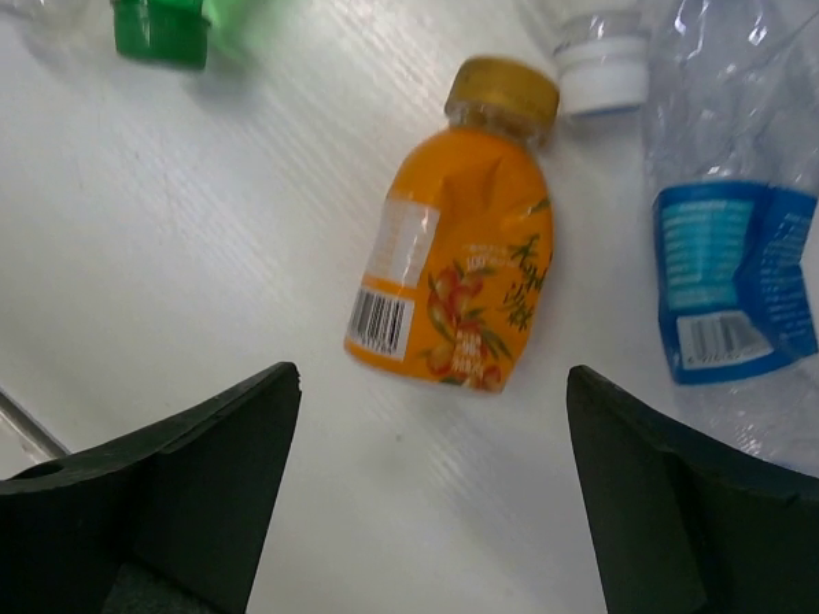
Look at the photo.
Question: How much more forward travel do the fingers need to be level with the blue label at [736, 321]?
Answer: About 19 mm.

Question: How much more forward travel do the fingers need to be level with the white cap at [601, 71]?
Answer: About 86 mm.

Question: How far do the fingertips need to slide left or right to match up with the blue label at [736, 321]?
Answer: Right: 91 mm.

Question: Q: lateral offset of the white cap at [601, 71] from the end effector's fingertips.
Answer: Right: 53 mm.

